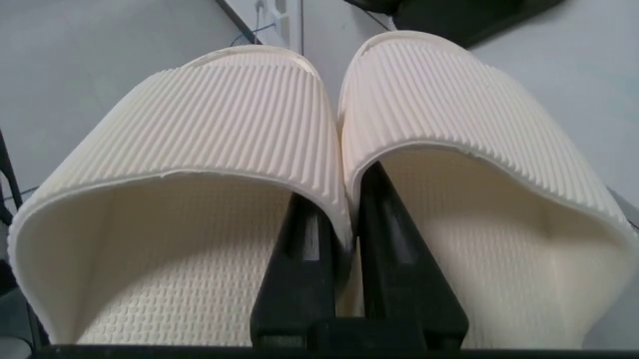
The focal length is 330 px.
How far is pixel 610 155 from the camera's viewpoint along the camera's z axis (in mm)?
257

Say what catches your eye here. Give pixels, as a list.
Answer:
- white ribbed slippers (240, 119)

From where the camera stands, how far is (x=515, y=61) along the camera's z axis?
1.076ft
